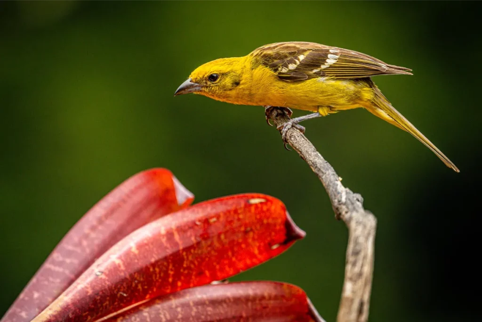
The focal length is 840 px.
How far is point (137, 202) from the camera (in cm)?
33.8
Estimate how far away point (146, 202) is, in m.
0.340
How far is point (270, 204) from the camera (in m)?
0.319
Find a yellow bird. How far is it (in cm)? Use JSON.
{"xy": [303, 84], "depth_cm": 50.1}
